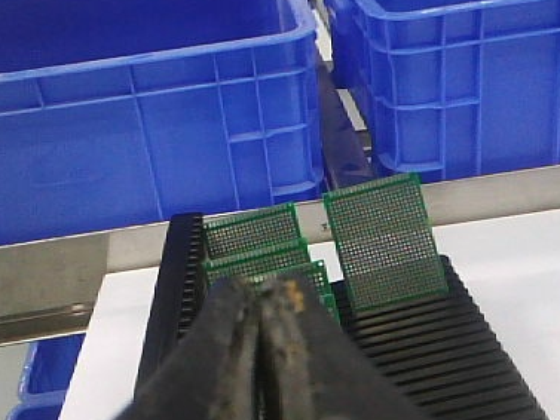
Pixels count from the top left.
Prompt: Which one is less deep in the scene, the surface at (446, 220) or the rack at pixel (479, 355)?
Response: the rack at pixel (479, 355)

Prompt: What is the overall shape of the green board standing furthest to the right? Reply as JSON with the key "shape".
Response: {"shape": "rectangular"}

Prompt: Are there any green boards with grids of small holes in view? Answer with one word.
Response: Yes

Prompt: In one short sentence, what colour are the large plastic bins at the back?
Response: The large plastic bins at the back are blue.

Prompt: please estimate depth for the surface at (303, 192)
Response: about 60.2 cm

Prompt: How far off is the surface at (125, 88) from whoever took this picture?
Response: about 54.0 cm

